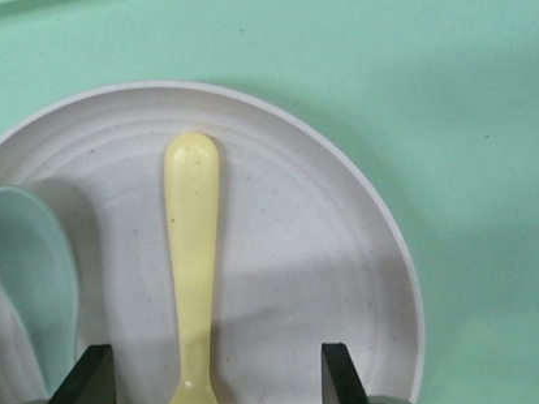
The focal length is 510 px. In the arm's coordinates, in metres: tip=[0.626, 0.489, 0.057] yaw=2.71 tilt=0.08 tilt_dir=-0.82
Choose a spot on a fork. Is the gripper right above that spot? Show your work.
Fork: pixel (192, 257)
Going straight down, the gripper lands at: (232, 310)
Gap right in the picture: about -0.015 m
Gap up in the picture: about 0.025 m
Picture right, in the arm's axes = (cos(yaw), sin(yaw)) = (cos(2.71), sin(2.71)) = (-0.908, 0.418)
Picture up, in the arm's axes = (-sin(yaw), cos(yaw)) = (-0.418, -0.908)
Move = gap right * picture right + gap up * picture up = -0.015 * (-0.908, 0.418) + 0.025 * (-0.418, -0.908) = (0.003, -0.029) m
New position = tip + move = (0.626, 0.489) + (0.003, -0.029) = (0.629, 0.460) m
Distance to move = sqrt(0.003^2 + (-0.029)^2) = 0.029 m
Lined up (within 0.02 m)? 0.029 >= 0.02, so no
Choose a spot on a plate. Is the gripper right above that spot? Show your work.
Plate: pixel (287, 257)
Going straight down, the gripper lands at: (232, 310)
Gap right in the picture: about 0.024 m
Gap up in the picture: about 0.023 m
Picture right, in the arm's axes = (cos(yaw), sin(yaw)) = (cos(2.71), sin(2.71)) = (-0.908, 0.418)
Picture up, in the arm's axes = (-sin(yaw), cos(yaw)) = (-0.418, -0.908)
Move = gap right * picture right + gap up * picture up = 0.024 * (-0.908, 0.418) + 0.023 * (-0.418, -0.908) = (-0.031, -0.011) m
New position = tip + move = (0.626, 0.489) + (-0.031, -0.011) = (0.595, 0.478) m
Distance to move = sqrt((-0.031)^2 + (-0.011)^2) = 0.033 m
Lined up (within 0.02 m)? 0.033 >= 0.02, so no
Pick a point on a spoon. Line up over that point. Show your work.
Spoon: pixel (27, 257)
Going straight down, the gripper lands at: (232, 310)
Gap right in the picture: about -0.079 m
Gap up in the picture: about 0.026 m
Picture right, in the arm's axes = (cos(yaw), sin(yaw)) = (cos(2.71), sin(2.71)) = (-0.908, 0.418)
Picture up, in the arm's axes = (-sin(yaw), cos(yaw)) = (-0.418, -0.908)
Move = gap right * picture right + gap up * picture up = -0.079 * (-0.908, 0.418) + 0.026 * (-0.418, -0.908) = (0.061, -0.057) m
New position = tip + move = (0.626, 0.489) + (0.061, -0.057) = (0.687, 0.432) m
Distance to move = sqrt(0.061^2 + (-0.057)^2) = 0.083 m
Already lined up (within 0.02 m)? 0.083 >= 0.02, so no
